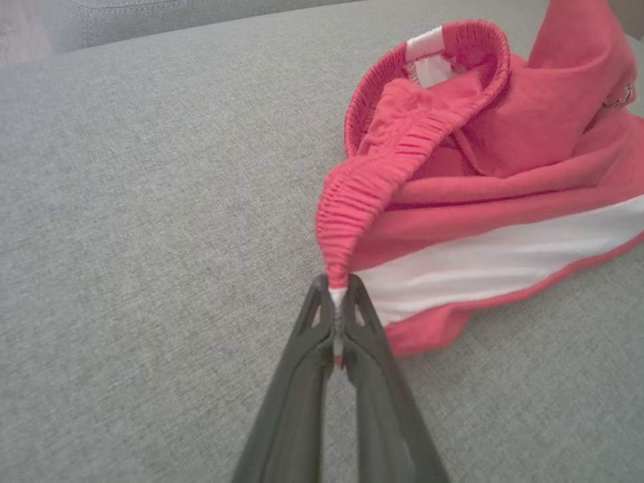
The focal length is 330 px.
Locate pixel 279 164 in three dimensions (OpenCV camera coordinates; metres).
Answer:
(-0.023, -0.041, 0.178)

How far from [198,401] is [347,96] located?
7.69 inches

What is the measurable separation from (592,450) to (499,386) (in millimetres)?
46

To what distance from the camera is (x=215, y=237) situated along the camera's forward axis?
149 millimetres

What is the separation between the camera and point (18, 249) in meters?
0.139

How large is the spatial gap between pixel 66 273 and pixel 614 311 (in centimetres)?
25.4

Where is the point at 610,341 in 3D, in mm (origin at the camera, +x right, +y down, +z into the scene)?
(139, 48, 145)

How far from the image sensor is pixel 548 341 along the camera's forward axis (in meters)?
0.140

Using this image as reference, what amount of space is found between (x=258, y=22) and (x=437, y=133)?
0.260 metres

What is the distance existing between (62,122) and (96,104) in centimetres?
2.2

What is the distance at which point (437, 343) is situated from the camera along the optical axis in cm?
10.9

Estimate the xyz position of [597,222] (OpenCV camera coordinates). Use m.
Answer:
(0.129, -0.009, 0.145)

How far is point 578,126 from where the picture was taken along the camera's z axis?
0.419 feet

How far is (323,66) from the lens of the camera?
0.244 meters

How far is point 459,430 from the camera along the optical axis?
117 millimetres

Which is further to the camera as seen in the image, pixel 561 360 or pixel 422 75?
pixel 422 75

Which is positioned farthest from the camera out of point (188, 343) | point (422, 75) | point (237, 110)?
point (237, 110)

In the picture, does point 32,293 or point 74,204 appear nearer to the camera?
point 32,293

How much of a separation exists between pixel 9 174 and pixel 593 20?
264mm

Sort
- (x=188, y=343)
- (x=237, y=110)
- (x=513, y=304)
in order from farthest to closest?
1. (x=237, y=110)
2. (x=513, y=304)
3. (x=188, y=343)

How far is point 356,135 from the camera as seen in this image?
0.165 meters

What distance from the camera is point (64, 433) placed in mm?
104
